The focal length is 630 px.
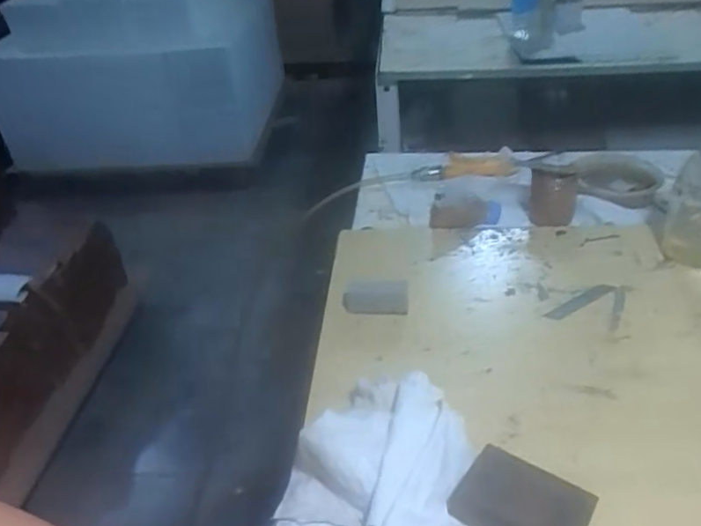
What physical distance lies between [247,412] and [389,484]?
4.573 feet

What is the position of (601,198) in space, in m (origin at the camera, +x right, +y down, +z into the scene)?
(0.352, -0.090, 0.860)

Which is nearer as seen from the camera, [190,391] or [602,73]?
[602,73]

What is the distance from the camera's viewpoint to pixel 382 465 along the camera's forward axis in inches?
19.31

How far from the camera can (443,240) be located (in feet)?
2.701

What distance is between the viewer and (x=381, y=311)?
0.718 meters

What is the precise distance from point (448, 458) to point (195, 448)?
1367 millimetres

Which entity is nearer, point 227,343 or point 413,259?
point 413,259

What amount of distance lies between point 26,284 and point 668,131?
5.825 ft

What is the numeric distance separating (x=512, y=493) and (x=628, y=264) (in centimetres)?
39.4

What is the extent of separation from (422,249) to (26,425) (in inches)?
50.99

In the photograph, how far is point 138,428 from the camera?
1.742 m

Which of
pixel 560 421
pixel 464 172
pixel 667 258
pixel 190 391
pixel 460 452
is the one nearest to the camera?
pixel 460 452

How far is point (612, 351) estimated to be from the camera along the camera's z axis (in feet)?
2.067

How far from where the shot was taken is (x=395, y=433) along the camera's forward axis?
51.1 cm

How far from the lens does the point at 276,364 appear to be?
1939 mm

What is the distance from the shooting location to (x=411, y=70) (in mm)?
1341

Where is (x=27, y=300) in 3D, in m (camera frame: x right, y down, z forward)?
(-0.863, 0.106, 1.755)

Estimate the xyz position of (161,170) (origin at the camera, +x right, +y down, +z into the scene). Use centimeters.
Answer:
(-80.7, -39.3, 280.8)

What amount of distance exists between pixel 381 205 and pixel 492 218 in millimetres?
176

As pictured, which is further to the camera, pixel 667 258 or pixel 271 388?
pixel 271 388

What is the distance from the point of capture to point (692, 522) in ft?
1.550

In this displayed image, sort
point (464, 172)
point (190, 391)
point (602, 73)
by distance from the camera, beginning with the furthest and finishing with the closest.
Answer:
point (190, 391)
point (602, 73)
point (464, 172)
